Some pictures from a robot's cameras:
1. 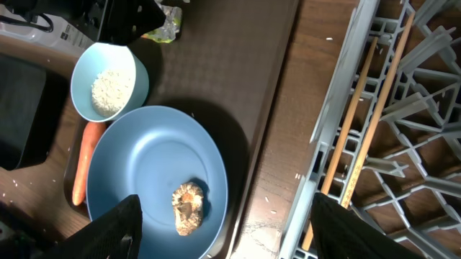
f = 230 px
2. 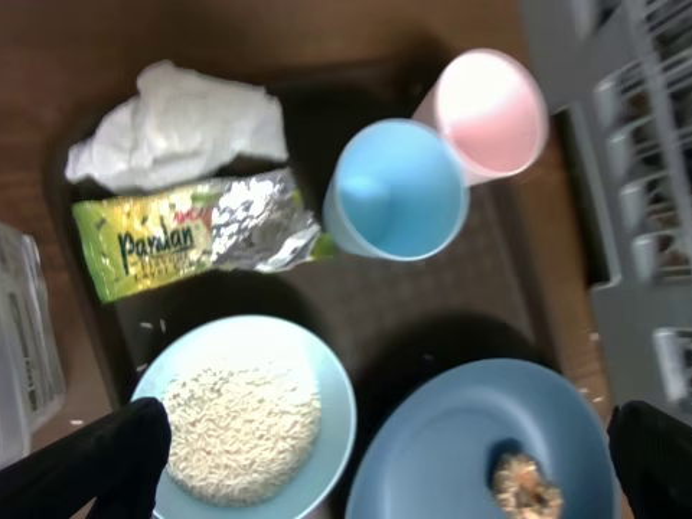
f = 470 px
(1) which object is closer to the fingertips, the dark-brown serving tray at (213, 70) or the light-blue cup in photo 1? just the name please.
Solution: the dark-brown serving tray
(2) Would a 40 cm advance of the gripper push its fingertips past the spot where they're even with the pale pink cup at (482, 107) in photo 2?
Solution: yes
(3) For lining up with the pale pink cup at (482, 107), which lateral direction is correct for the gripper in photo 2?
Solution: right
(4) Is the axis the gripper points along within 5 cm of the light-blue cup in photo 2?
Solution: yes
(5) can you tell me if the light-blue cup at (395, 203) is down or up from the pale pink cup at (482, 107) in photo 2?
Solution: down
